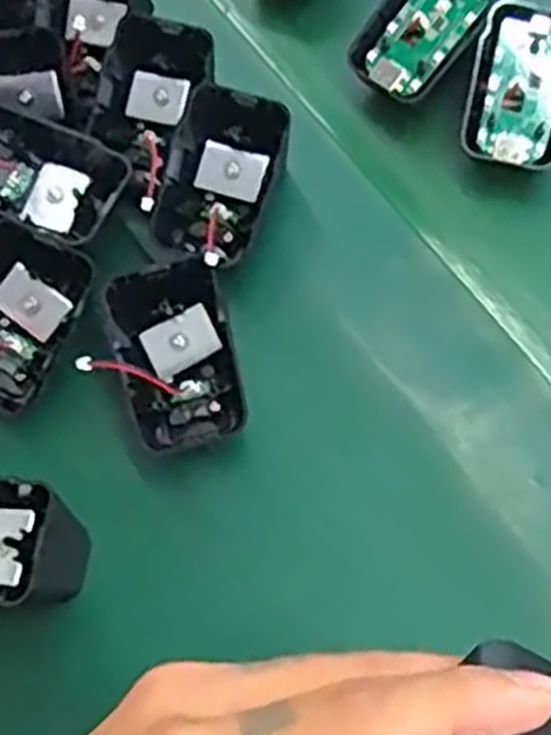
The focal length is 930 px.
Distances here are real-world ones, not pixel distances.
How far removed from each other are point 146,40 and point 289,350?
0.149 m

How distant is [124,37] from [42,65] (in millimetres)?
35

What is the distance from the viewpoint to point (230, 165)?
0.389 metres

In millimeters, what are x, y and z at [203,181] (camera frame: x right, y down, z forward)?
(-29, -76, 393)

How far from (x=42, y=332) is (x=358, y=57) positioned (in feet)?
0.601

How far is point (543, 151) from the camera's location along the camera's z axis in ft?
1.284

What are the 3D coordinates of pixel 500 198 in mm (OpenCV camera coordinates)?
(100, -74, 406)

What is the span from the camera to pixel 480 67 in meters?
0.397

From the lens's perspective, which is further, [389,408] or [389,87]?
[389,87]

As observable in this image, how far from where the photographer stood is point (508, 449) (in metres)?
0.348

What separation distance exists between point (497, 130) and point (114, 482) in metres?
0.216

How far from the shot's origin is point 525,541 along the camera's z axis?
0.332m

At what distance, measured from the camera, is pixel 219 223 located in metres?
0.383

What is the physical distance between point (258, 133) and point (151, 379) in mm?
113

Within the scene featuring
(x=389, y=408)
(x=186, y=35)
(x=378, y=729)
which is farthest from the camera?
(x=186, y=35)

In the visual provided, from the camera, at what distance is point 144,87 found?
412 millimetres

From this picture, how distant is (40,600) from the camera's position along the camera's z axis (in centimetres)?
34.6

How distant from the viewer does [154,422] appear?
362mm

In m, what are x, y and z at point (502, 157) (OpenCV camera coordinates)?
(0.097, -0.089, 0.393)

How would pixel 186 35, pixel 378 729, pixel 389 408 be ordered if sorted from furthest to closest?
pixel 186 35, pixel 389 408, pixel 378 729

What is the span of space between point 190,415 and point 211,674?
0.524 ft

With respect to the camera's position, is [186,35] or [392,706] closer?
[392,706]
